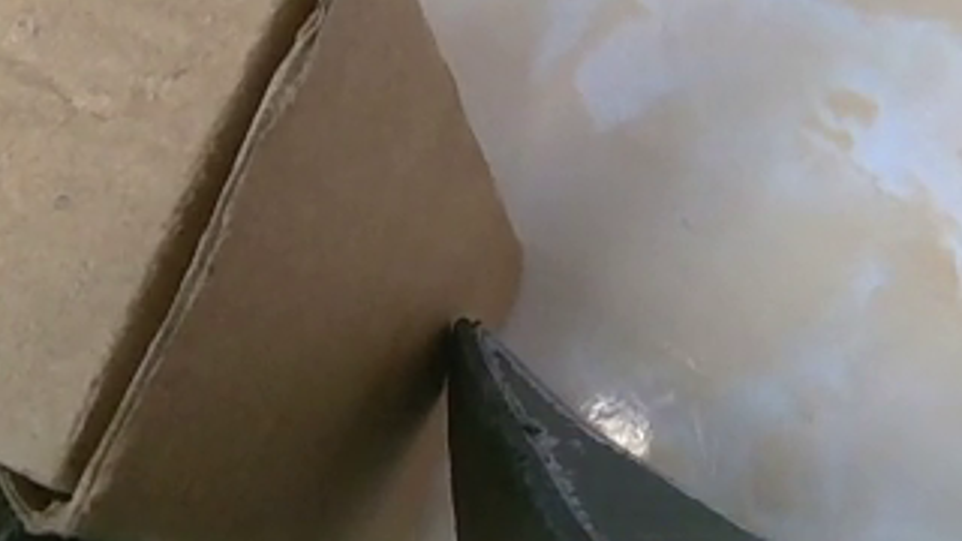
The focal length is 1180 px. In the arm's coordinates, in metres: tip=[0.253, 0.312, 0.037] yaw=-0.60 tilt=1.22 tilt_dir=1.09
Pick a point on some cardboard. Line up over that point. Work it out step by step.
Cardboard: at (52, 142)
Going straight down, the gripper lands at: (313, 359)
Gap right in the image ≈ 0.001 m
Gap up in the image ≈ 0.003 m
Image right, in the arm's axes = (cos(yaw), sin(yaw)) = (cos(-0.60), sin(-0.60)) = (0.825, -0.565)
Image up, in the arm's axes = (-sin(yaw), cos(yaw)) = (0.565, 0.825)
Move = gap right × image right + gap up × image up = 0.001 × (0.825, -0.565) + 0.003 × (0.565, 0.825) = (0.003, 0.002) m
Target = tip + move = (0.253, 0.312) + (0.003, 0.002) = (0.256, 0.314) m
Length of the move = √(0.003² + 0.002²) = 0.004 m
Lined up already (within 0.02 m)? 0.004 < 0.02, so yes
